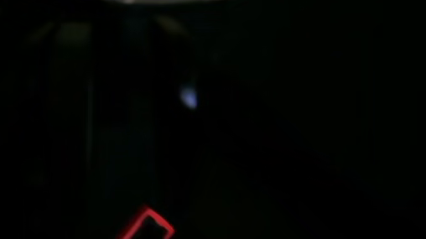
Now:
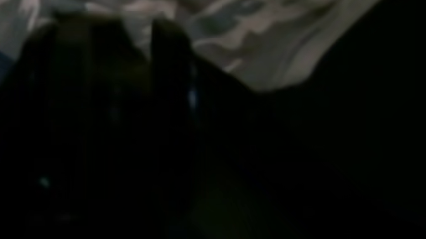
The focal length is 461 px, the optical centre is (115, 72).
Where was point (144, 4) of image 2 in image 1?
out of view
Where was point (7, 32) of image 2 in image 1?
out of view
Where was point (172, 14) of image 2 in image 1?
out of view
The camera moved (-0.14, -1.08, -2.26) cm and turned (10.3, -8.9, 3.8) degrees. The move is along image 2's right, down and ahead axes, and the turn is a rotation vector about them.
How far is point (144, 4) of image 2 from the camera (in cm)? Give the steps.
Match in image 1: out of view, so can't triangulate
Depth by eye ~ 27.1 cm
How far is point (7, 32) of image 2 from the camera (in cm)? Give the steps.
Match in image 1: out of view, so can't triangulate
Depth by eye ~ 25.3 cm
